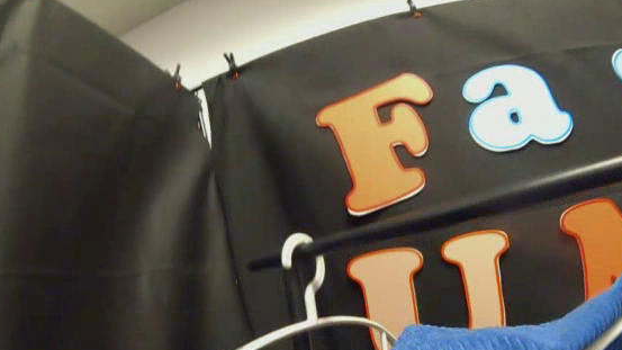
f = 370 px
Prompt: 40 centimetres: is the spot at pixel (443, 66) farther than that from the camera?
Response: Yes

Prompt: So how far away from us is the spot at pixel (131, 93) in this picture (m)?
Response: 0.716 metres

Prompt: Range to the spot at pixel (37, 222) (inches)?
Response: 15.2 inches

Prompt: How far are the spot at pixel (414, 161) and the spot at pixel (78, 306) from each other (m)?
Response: 0.671 metres

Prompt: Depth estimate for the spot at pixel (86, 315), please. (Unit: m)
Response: 0.391 metres

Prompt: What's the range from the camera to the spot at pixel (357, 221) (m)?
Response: 0.724 metres

